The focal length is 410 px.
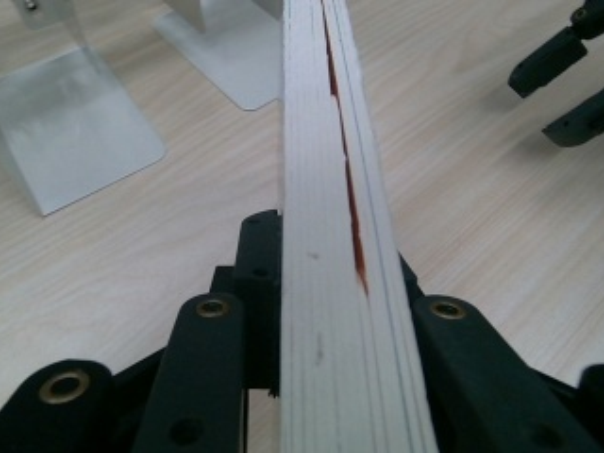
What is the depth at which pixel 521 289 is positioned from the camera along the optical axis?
0.751ft

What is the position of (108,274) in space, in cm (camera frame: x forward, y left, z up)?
(21.4, 10.5, -2.6)

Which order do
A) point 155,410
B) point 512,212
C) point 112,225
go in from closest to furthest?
point 155,410 → point 112,225 → point 512,212

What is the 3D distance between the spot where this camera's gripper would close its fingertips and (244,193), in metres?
0.142

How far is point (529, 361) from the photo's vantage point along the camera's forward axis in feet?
0.687

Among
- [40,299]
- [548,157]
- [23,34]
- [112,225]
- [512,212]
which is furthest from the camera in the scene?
[23,34]

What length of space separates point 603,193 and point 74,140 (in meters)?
0.339

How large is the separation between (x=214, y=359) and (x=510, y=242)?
0.225m

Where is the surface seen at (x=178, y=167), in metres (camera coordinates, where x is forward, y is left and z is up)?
(0.255, 0.079, 0.038)

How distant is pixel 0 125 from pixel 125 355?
0.188m

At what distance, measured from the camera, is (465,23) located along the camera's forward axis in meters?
0.352

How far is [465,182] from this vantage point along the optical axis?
0.869ft

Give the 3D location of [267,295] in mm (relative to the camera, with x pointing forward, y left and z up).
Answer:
(84, 7, -14)

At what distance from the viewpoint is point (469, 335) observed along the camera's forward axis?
2.83 inches

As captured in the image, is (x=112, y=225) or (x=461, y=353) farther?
(x=112, y=225)

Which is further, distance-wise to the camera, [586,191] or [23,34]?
[23,34]

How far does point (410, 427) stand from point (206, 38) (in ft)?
1.080

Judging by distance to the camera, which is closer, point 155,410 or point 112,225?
point 155,410

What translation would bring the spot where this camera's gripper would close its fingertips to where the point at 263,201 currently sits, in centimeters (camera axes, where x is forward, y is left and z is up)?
(13.3, 2.5, 2.3)

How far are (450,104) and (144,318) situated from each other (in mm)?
248

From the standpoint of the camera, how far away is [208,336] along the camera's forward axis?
6.8 cm

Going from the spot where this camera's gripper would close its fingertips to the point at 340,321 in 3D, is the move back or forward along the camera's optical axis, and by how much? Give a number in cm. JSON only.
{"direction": "back", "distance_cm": 4.3}

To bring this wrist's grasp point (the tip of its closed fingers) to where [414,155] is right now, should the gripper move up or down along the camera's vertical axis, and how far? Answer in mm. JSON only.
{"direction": "up", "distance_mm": 54}

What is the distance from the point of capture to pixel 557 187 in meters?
0.267

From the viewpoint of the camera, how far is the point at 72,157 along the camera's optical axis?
0.825ft

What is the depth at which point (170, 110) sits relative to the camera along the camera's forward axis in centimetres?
28.0

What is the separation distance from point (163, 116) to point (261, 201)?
0.098 m
